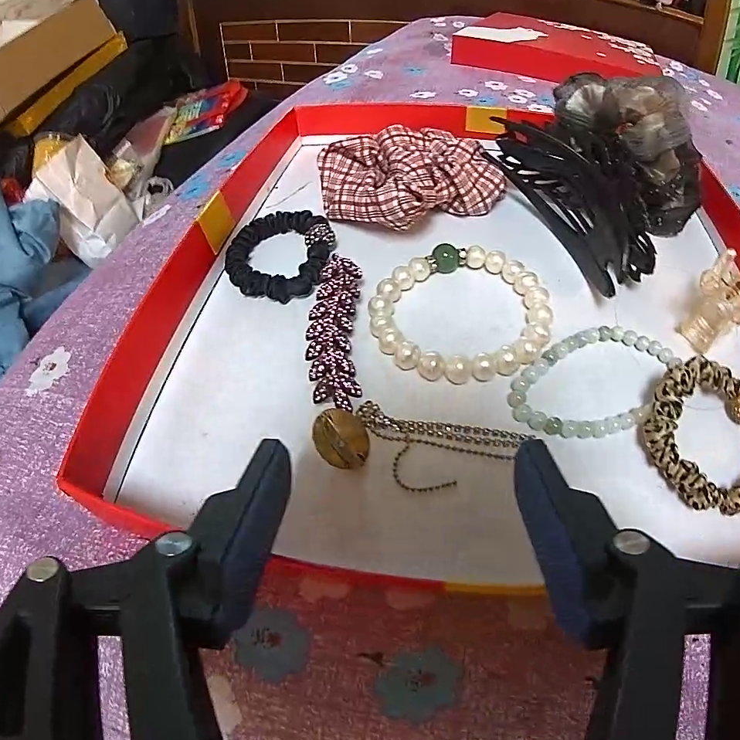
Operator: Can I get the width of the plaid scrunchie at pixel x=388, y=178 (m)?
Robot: ~0.083 metres
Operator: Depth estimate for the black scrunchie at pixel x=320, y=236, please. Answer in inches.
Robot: ~8.1 inches
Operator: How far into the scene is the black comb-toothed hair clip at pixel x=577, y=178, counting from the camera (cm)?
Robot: ~20.7 centimetres
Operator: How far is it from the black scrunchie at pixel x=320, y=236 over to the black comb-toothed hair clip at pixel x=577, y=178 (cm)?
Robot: ~12.3 centimetres
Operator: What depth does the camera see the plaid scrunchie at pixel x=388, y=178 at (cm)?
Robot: ~20.7 centimetres
